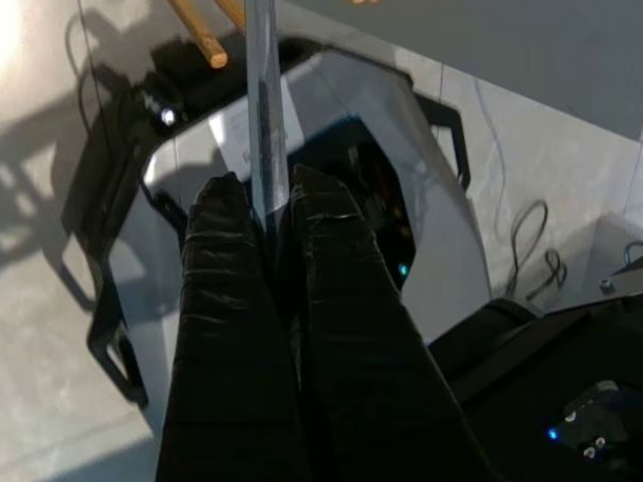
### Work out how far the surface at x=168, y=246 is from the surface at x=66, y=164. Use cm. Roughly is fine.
I'd say 25 cm.

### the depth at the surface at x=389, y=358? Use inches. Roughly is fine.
Estimated at 3 in.

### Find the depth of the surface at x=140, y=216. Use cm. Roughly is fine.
Maybe 74 cm.

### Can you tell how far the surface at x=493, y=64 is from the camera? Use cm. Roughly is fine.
Roughly 27 cm from the viewpoint.

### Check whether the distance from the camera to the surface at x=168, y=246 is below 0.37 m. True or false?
False.

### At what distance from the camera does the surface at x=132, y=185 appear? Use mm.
732 mm.

